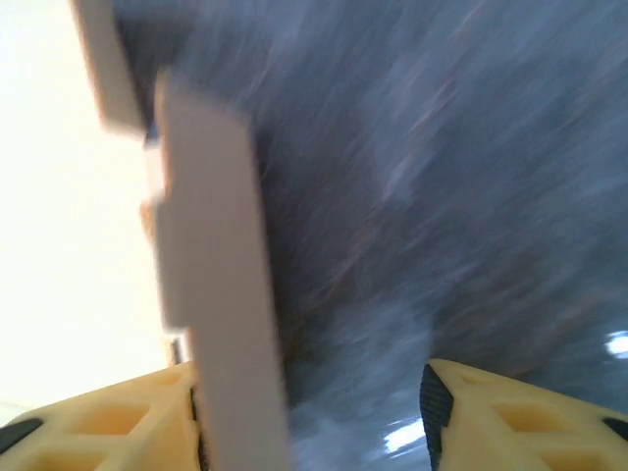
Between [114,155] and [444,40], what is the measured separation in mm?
106

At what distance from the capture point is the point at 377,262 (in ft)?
0.320

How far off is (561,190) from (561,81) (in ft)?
0.069

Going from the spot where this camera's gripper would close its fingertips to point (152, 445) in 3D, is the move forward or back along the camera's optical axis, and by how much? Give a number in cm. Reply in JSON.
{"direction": "back", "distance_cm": 3.4}

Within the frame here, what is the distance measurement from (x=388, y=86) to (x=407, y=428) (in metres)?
0.090

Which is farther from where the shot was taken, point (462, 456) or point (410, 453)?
point (410, 453)

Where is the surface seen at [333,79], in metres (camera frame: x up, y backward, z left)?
(0.036, -0.090, -0.004)

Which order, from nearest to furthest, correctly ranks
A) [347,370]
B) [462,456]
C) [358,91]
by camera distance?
1. [462,456]
2. [358,91]
3. [347,370]

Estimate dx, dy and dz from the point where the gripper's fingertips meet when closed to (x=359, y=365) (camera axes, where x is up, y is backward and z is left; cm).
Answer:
(-0.2, -1.4, -1.1)

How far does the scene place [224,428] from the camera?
0.241 ft

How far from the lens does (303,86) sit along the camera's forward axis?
9.4 cm

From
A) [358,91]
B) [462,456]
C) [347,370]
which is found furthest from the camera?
[347,370]

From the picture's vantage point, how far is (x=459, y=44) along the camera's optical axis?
0.255 ft

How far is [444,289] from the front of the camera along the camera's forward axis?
0.092 meters

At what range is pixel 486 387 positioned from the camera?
7.4 centimetres

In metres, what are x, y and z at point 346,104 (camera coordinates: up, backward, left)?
(0.030, -0.090, -0.007)

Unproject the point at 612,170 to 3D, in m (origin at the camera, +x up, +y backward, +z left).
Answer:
(0.012, -0.072, -0.056)

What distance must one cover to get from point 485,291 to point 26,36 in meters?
0.164

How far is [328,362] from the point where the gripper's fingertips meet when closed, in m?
0.019

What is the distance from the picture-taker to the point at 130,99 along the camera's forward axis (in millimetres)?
113

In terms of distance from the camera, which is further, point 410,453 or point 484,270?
point 410,453

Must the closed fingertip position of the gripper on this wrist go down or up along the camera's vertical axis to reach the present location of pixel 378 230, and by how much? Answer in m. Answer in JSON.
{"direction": "up", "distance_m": 0.036}

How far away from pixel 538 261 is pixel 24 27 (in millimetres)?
171

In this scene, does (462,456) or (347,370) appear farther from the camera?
(347,370)

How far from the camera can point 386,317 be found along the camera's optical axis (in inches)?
3.95

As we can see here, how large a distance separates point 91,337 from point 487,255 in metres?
0.157

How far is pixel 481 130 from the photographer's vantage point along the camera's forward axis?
0.262 feet
